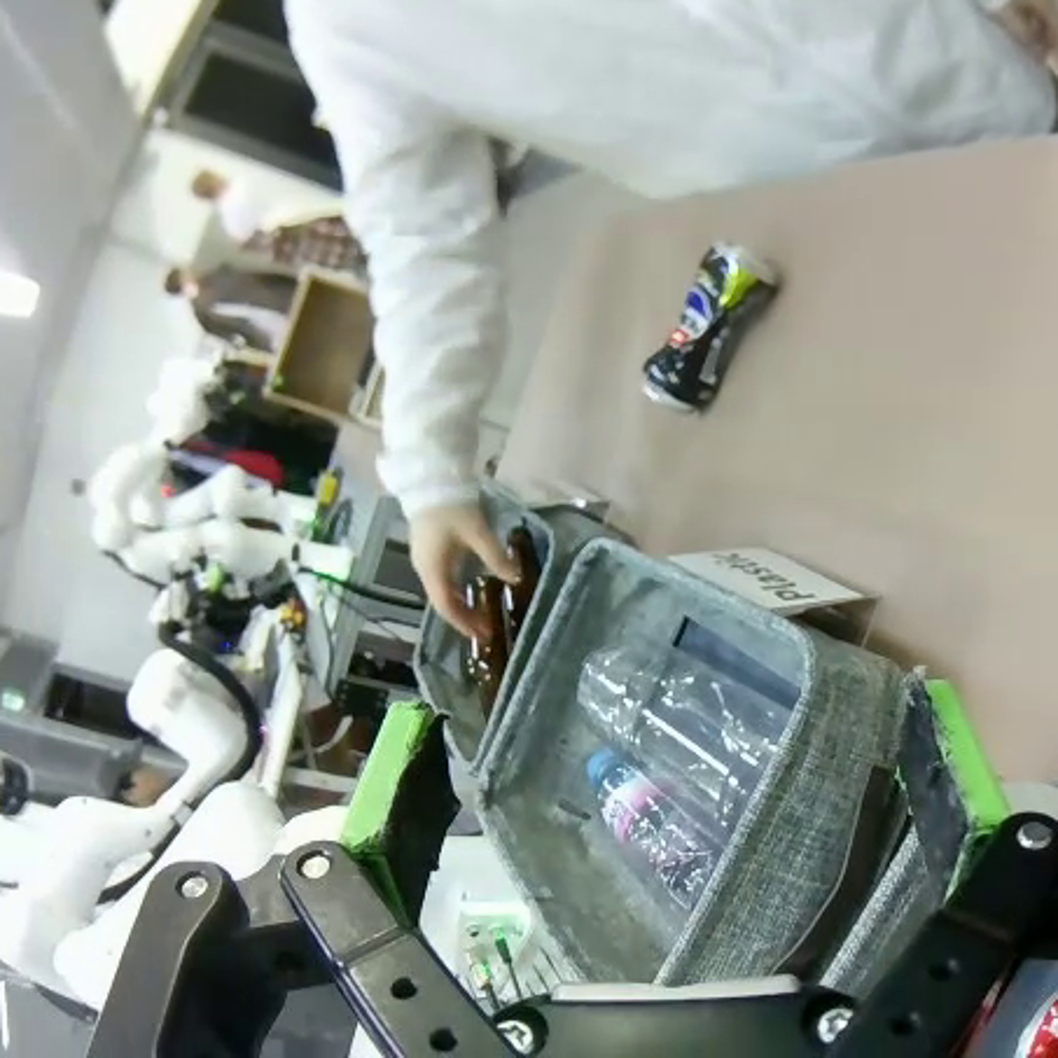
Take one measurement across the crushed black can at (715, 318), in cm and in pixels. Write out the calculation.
Real size ≈ 13.7 cm
Opposite edges: (668, 405), (751, 253)
Size in the image = sqrt((751 - 668)^2 + (405 - 253)^2) = 173 px
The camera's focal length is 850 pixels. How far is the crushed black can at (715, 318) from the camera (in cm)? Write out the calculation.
Depth = focal length * real size / size in the image = 850 * 13.7 / 173 = 67.3 cm
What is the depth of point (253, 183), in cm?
471.3
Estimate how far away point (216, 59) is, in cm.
465.3
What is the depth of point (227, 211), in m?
4.414
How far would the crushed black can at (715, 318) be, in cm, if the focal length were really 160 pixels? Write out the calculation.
Depth = focal length * real size / size in the image = 160 * 13.7 / 173 = 12.7 cm
